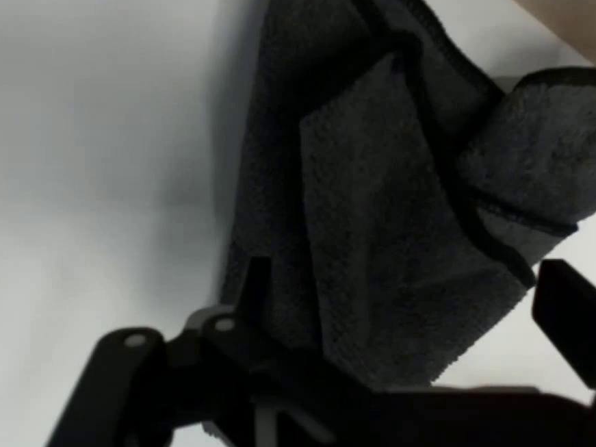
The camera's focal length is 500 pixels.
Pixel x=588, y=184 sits 0.180 m from the camera.
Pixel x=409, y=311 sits 0.182 m from the camera.
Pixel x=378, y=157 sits 0.162 m from the camera.
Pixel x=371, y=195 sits 0.165 m from the camera.
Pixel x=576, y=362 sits 0.134 m from the camera.
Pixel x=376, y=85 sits 0.156 m from the camera.
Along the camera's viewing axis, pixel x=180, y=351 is 0.114 m out.
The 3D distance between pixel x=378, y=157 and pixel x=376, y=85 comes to 0.023 m.
